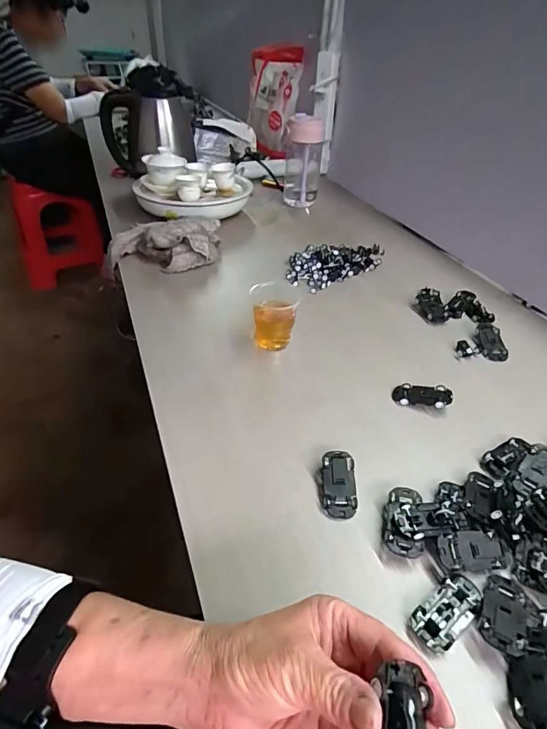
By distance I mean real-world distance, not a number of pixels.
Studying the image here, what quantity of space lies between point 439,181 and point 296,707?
159.9 cm

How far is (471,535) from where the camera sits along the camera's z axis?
0.361m

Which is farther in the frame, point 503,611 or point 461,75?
point 461,75

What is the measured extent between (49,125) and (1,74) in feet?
0.626

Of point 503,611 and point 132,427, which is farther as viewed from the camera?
point 132,427

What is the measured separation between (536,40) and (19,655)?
5.073 feet

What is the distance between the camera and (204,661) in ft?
0.795

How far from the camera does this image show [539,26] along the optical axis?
1064 mm

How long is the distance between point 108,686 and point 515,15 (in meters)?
1.443

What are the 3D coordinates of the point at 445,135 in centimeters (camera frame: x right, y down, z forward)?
(53.7, -71.3, 134.5)

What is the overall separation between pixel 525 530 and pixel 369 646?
218mm

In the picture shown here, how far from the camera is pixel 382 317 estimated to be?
660 mm

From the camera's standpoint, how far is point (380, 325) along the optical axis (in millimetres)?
642

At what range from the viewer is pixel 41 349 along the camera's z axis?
5.455 feet

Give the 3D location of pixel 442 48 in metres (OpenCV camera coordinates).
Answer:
(0.429, -0.804, 1.098)

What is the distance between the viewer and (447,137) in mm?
1352

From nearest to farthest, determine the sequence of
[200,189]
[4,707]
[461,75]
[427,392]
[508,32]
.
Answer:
[4,707] < [427,392] < [200,189] < [508,32] < [461,75]

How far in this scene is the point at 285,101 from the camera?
4.547 ft

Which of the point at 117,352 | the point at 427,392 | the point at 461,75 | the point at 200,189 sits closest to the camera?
the point at 427,392

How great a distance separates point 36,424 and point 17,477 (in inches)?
9.91

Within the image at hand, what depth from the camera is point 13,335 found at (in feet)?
5.425

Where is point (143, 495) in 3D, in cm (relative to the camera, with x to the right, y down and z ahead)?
(-38.7, 39.0, 128.7)

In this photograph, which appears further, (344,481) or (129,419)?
(129,419)
